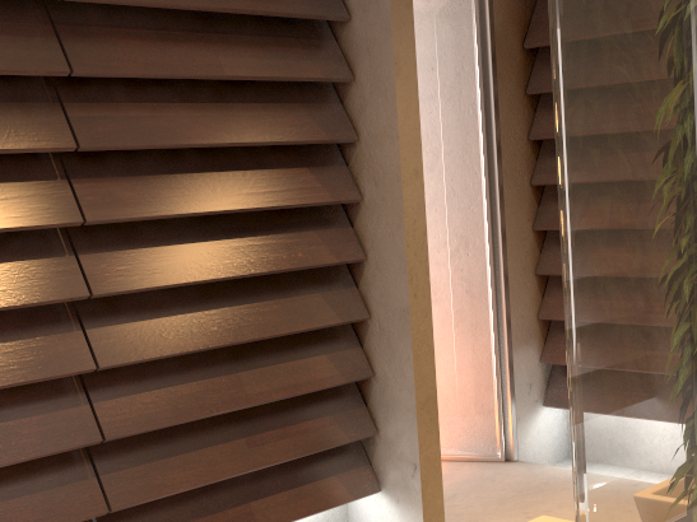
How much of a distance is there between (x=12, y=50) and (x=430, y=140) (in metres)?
2.17

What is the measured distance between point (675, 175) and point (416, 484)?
87.4 inches

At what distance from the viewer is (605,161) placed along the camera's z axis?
1587 millimetres

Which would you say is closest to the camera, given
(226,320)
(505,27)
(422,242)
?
(226,320)

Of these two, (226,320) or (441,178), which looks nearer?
(226,320)

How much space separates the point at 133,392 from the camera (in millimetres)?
3094

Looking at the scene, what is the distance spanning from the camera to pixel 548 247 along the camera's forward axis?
4737 millimetres

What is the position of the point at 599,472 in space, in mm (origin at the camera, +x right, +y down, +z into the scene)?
(371, 314, 1648)

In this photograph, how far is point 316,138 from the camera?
3.46m

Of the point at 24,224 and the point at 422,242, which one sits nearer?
the point at 24,224

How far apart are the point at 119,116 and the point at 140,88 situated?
0.14 meters

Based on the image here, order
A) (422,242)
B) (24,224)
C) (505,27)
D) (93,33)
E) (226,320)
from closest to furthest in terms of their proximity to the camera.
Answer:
(24,224) → (93,33) → (226,320) → (422,242) → (505,27)

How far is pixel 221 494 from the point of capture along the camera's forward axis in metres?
3.31

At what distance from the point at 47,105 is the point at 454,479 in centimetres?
231

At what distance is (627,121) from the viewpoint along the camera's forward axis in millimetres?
1554

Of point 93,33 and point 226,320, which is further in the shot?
point 226,320

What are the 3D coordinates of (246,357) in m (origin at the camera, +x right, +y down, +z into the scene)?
(-0.30, 0.29, 3.38)

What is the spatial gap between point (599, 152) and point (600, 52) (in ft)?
0.46

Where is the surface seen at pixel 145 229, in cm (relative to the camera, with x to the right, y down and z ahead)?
(-56, -9, 316)

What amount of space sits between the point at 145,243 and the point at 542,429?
228 centimetres

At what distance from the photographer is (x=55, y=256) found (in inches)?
116

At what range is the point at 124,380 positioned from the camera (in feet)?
10.2

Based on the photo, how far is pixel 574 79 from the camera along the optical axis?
1.61 m
